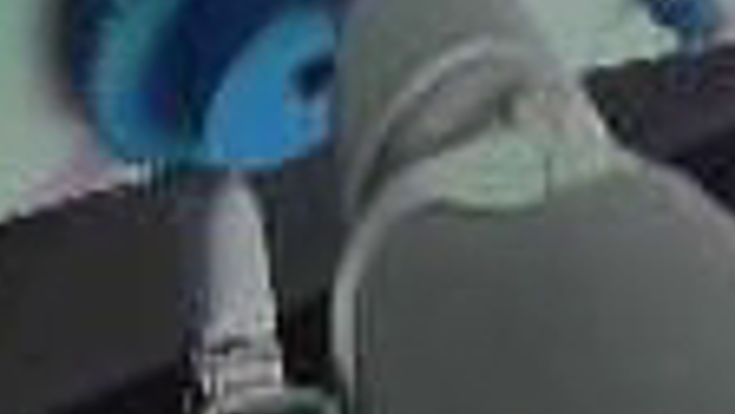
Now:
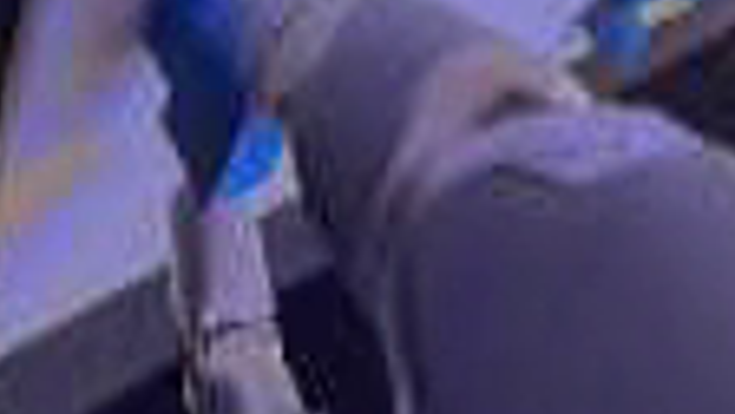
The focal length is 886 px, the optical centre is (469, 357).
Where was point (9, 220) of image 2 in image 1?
out of view
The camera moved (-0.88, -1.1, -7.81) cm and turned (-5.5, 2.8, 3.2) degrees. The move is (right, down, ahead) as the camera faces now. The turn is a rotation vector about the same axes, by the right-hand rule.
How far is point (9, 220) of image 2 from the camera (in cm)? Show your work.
In image 1: out of view, so can't triangulate
Estimated depth ≈ 14.6 cm
